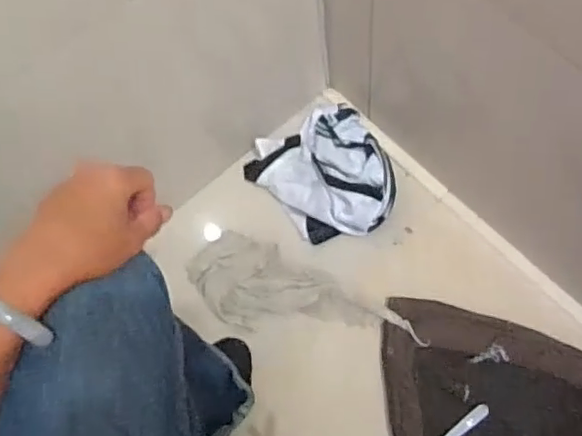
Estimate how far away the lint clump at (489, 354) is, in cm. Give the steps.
Opposite edges: (469, 359), (510, 359)
Real size ≈ 6.0 cm
Size in pixels = 510 − 469 = 41 px
Focal length ≈ 580 px
Depth = focal length × real size / size in pixels = 580 × 6.0 / 41 = 84.9 cm
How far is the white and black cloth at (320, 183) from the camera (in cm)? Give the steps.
Opposite edges: (304, 120), (379, 227)
Real size ≈ 21.1 cm
Size in pixels = √((379 − 304)² + (227 − 120)²) = 131 px
Depth = focal length × real size / size in pixels = 580 × 21.1 / 131 = 93.4 cm
